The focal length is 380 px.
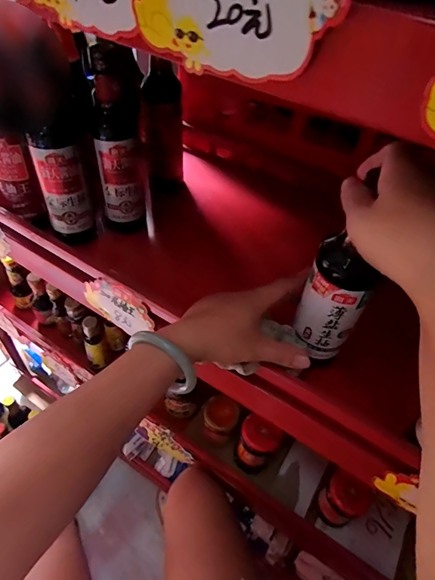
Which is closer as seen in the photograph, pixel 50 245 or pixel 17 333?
pixel 50 245

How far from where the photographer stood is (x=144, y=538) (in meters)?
1.030

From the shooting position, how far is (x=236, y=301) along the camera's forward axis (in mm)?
400

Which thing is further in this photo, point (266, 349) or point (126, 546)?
point (126, 546)

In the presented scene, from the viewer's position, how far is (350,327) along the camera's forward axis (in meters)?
0.394

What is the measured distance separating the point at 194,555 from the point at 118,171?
0.590m

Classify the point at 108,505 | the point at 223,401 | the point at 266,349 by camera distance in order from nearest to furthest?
the point at 266,349 < the point at 223,401 < the point at 108,505

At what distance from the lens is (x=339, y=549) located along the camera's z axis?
74.8 centimetres

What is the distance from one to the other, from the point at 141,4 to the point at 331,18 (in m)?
0.117

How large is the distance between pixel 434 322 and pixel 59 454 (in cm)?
28.0

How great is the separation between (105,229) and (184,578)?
54.5 cm

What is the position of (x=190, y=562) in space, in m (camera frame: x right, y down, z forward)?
(-0.041, 0.423, 0.590)

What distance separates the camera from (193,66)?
0.767 feet

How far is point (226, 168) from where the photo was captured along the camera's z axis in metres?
0.745

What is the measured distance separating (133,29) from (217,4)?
0.067 metres

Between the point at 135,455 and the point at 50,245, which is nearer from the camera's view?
the point at 50,245

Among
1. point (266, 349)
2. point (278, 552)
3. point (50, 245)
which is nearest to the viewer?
point (266, 349)

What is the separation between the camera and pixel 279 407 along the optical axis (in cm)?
46.0

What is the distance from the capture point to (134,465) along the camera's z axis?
1015 millimetres

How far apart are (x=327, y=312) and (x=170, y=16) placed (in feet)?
0.890

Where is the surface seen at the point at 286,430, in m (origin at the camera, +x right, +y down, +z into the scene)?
(0.083, 0.169, 0.458)

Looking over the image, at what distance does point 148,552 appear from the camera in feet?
3.373

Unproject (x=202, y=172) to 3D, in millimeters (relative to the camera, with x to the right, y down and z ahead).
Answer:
(-28, -223, 722)
